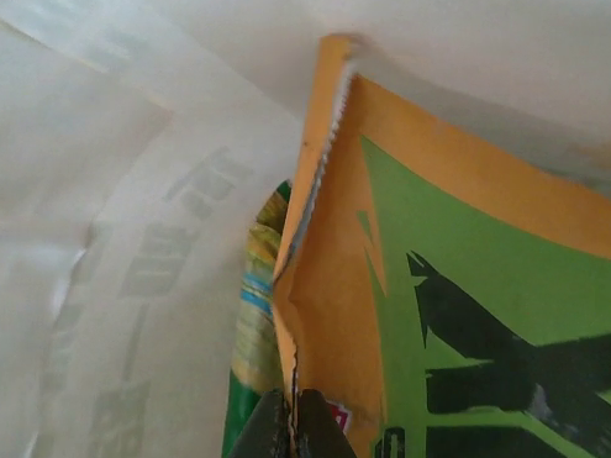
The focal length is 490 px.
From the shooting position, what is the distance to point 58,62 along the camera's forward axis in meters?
0.075

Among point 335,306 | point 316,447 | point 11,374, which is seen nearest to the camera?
point 316,447

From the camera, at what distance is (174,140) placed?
0.102m

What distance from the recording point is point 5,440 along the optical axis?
9.1cm

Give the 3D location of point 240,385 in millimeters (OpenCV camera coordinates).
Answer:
(-17, 41, 126)

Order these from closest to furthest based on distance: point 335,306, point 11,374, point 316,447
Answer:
point 316,447 → point 11,374 → point 335,306

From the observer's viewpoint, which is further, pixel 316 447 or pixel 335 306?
pixel 335 306

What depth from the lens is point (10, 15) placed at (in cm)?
6.6

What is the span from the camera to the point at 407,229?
0.111 metres

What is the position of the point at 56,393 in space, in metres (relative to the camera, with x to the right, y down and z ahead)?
(-0.054, 0.035, 0.101)

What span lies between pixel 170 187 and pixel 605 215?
100mm

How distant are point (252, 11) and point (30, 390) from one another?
8.4cm

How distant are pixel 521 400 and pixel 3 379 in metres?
0.114

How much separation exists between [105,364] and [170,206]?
1.59 inches

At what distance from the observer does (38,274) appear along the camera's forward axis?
0.094 metres

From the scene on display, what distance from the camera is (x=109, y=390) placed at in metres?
0.113

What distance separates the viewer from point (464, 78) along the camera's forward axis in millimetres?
92

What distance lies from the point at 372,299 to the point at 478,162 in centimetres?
3.8

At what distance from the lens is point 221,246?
132 millimetres

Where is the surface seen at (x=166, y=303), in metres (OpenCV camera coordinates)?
(-0.036, 0.019, 0.124)

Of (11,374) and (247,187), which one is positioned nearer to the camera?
(11,374)

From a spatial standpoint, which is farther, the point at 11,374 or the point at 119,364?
the point at 119,364
